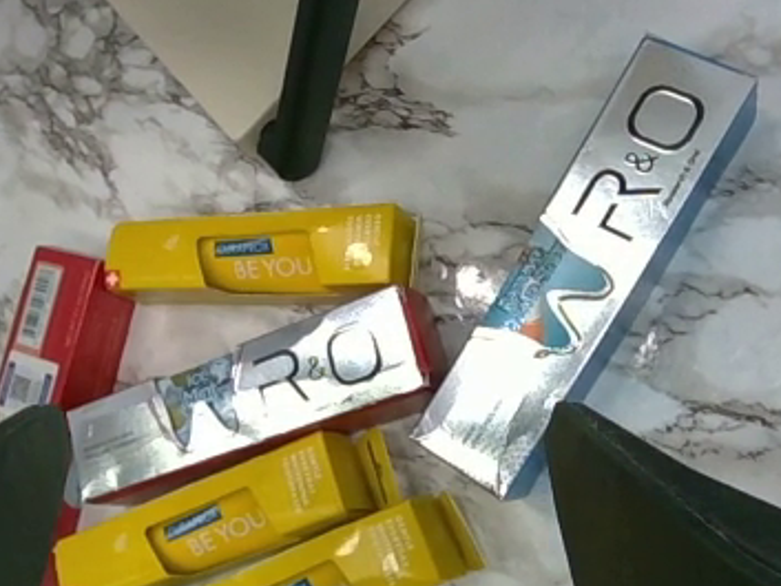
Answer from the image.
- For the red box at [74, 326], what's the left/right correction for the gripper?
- 12.7 centimetres left.
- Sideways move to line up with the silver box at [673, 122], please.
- 13.5 centimetres right.
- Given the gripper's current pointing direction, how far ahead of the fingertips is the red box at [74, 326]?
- 19.9 centimetres.
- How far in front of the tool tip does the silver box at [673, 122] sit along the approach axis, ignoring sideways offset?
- 18.5 centimetres.
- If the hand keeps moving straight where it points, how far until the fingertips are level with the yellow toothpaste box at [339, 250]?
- 19.0 centimetres.
